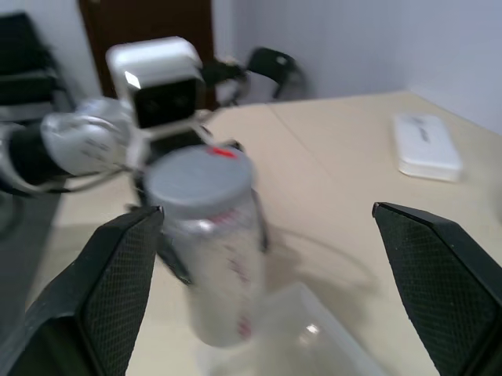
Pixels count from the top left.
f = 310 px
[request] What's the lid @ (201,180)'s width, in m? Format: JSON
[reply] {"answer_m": 0.051}
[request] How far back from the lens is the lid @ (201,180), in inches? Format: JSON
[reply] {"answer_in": 5.8}
